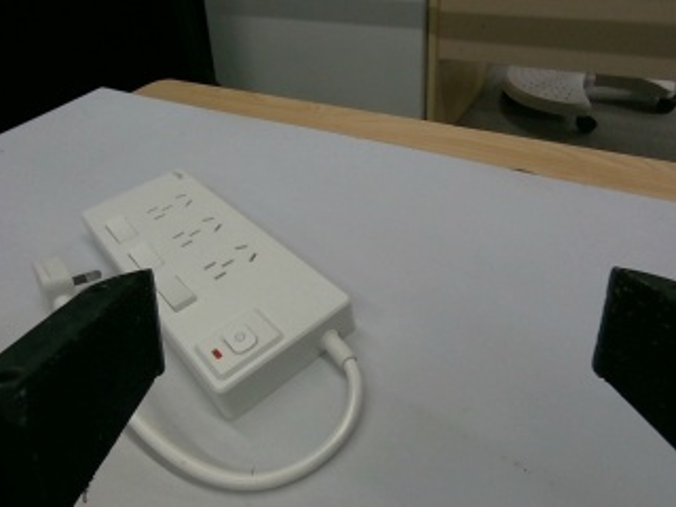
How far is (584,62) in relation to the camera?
1.22 m

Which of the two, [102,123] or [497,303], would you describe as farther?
[102,123]

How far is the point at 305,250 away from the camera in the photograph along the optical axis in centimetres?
32.2

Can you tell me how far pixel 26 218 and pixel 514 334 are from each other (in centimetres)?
39.6

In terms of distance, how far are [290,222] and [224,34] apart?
5.147 feet

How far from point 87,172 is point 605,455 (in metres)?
0.47

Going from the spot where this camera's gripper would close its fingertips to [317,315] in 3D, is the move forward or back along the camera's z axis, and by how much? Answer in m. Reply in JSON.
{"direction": "forward", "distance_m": 0.128}

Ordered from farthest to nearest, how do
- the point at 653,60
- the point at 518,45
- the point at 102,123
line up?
the point at 518,45 > the point at 653,60 > the point at 102,123

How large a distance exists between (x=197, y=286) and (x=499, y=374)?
0.17 m

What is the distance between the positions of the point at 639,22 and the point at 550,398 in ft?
4.17

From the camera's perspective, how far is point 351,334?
26.2 centimetres

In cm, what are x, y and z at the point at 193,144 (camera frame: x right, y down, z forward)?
(-14.7, -11.0, 46.4)

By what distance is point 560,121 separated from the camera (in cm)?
163.8

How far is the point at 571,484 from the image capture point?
0.19 meters

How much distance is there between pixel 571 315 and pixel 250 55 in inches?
65.19

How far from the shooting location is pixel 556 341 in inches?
9.62

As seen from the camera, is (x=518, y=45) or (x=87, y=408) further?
(x=518, y=45)

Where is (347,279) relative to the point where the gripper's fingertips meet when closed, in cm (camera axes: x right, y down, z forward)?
(-0.2, 1.1, 18.3)

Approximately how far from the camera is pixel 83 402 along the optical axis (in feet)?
0.22

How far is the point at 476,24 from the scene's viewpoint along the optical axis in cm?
128.8

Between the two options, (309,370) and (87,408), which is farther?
(309,370)

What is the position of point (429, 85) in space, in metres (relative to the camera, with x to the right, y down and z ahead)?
(0.288, -0.528, 1.441)

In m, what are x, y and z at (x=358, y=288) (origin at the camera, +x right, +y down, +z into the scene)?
(0.012, 0.022, 0.289)

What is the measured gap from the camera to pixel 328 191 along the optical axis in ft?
1.23

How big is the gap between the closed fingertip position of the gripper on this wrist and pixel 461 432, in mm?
134

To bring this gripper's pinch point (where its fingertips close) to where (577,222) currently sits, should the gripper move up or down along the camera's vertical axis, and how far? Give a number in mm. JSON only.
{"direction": "up", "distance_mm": 28}

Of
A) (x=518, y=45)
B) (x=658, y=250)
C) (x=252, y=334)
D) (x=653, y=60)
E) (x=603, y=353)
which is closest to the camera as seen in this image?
(x=603, y=353)
